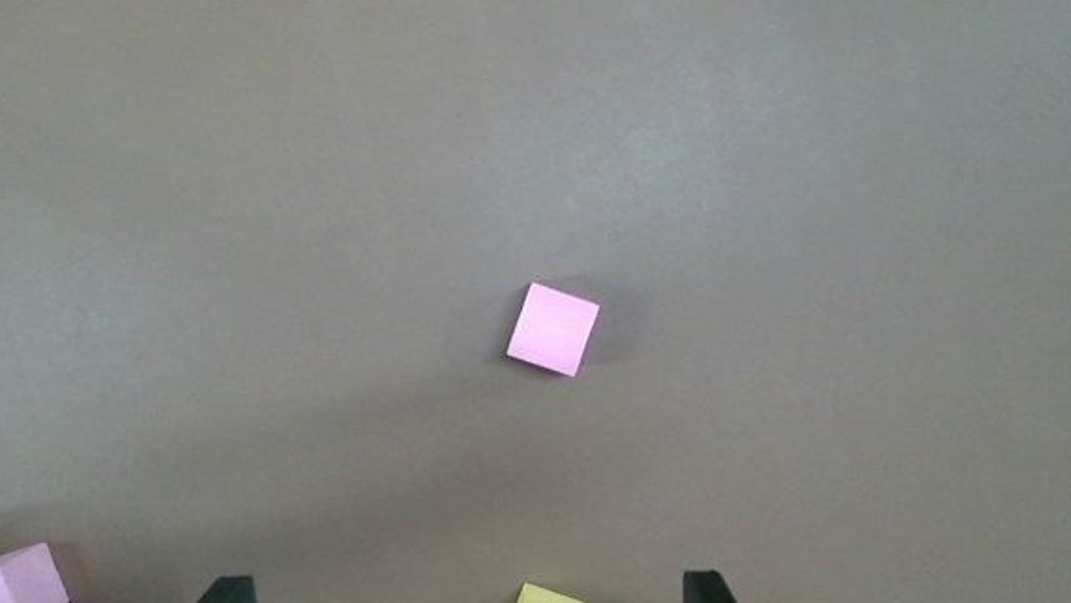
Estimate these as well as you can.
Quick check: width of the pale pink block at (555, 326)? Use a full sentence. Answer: The pale pink block at (555, 326) measures 2.3 inches across.
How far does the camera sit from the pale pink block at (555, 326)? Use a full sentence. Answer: The pale pink block at (555, 326) has a depth from the camera of 23.3 inches.
